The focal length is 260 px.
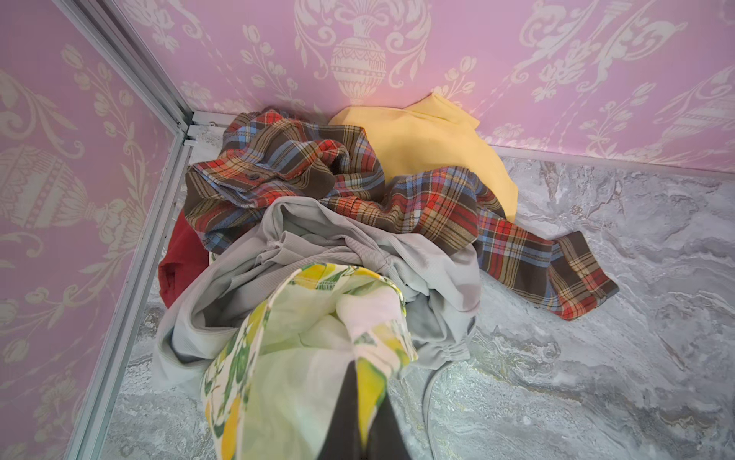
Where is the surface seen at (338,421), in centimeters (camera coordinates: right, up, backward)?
(-0.7, -4.7, -6.6)

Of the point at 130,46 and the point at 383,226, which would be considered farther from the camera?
the point at 130,46

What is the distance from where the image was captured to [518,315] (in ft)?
1.29

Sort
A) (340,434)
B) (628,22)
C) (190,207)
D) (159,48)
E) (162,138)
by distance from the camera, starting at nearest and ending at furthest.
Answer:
(340,434) → (190,207) → (628,22) → (159,48) → (162,138)

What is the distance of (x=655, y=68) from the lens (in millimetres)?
342

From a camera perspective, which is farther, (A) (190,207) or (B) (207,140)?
(B) (207,140)

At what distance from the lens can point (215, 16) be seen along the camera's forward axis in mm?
327

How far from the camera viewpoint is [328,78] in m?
0.40

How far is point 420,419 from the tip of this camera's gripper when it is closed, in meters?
0.32

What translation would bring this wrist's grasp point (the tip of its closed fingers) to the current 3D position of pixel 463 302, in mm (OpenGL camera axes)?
(106, -26, -183)

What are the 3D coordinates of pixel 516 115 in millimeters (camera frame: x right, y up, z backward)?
(256, 174, -434)

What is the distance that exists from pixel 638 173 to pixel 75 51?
0.90 m

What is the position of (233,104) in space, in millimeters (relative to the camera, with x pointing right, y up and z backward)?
(-238, 204, -466)

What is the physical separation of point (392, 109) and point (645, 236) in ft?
1.61

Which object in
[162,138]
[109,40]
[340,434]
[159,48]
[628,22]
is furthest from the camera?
[162,138]

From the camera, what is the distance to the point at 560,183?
1.554 ft

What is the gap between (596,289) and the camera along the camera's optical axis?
1.310 feet

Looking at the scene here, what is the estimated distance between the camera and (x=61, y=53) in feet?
0.98

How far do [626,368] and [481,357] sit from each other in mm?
221

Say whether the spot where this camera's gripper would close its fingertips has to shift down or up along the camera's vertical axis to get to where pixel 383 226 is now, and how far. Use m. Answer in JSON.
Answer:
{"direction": "up", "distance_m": 0.050}

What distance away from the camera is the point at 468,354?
37.1 cm

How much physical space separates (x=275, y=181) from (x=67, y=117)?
26.1 centimetres

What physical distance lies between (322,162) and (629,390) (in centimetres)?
53.0

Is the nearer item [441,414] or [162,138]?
[441,414]

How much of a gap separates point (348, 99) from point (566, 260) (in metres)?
0.43

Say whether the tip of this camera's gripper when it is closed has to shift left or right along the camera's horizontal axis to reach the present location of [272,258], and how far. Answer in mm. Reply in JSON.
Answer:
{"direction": "left", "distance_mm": 77}

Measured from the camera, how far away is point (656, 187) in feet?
1.60
